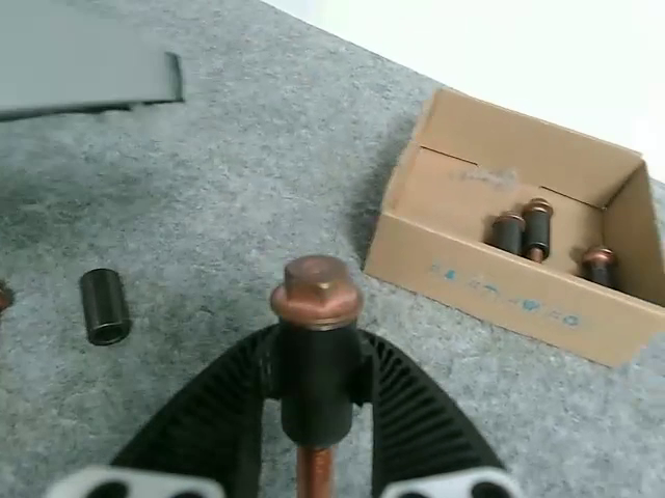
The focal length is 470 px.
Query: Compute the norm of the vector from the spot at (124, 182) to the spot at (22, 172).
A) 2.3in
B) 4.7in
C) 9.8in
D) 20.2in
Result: A) 2.3in
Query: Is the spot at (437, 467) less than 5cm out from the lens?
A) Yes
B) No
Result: B) No
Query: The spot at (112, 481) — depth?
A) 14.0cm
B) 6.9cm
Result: B) 6.9cm
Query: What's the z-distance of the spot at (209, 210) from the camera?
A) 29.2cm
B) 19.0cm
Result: A) 29.2cm
